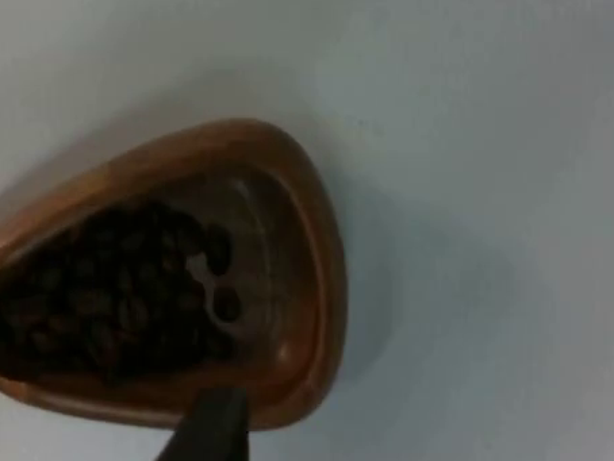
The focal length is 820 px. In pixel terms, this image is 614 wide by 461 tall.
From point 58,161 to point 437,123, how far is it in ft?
0.327

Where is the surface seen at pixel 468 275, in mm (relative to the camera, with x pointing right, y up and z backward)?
(45, -12, -230)

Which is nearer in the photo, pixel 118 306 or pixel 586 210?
pixel 118 306

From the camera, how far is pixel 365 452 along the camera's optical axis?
234 millimetres

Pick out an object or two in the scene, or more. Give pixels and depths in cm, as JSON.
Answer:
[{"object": "beans", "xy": [110, 302], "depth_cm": 20.2}, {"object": "cup", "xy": [319, 276], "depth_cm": 20.3}]

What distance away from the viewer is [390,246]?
0.225 m

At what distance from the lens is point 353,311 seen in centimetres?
22.6

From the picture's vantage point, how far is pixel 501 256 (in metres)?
0.230

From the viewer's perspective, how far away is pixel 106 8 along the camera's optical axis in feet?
0.669

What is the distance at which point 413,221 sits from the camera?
225 millimetres

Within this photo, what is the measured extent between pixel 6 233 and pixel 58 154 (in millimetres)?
28

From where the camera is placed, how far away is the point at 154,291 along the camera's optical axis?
0.671 feet

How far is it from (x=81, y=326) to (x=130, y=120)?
5.3cm

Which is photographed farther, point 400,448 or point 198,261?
point 400,448

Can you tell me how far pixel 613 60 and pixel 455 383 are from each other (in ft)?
0.322

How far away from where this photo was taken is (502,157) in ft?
0.741

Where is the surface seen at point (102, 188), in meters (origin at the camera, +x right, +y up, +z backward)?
(-0.047, 0.010, -0.188)
